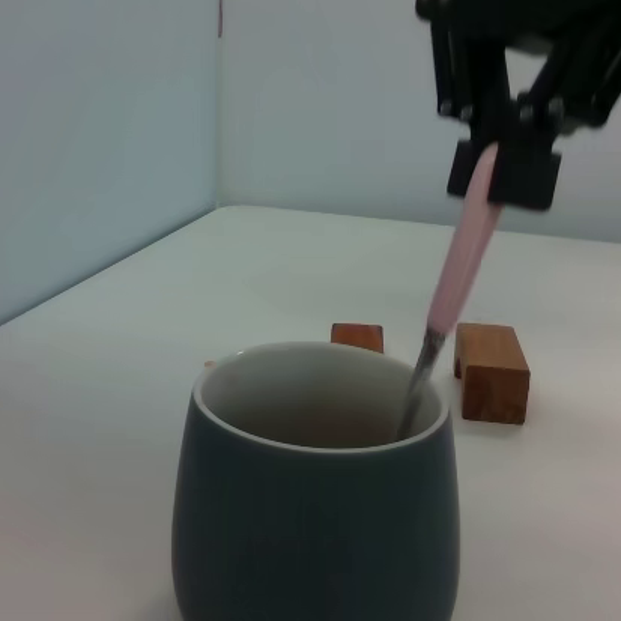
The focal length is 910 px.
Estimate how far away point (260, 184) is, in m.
0.868
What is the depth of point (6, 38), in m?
0.543
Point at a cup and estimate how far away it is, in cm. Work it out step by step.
Pixel: (313, 501)
Opposite edges: (176, 481), (456, 481)
Apparent span = 456 - 176 = 280 px
True span ~ 8.1 cm
Depth = focal length * true span / apparent span = 910 * 8.1 / 280 = 26.3 cm
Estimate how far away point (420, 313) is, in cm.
59.7
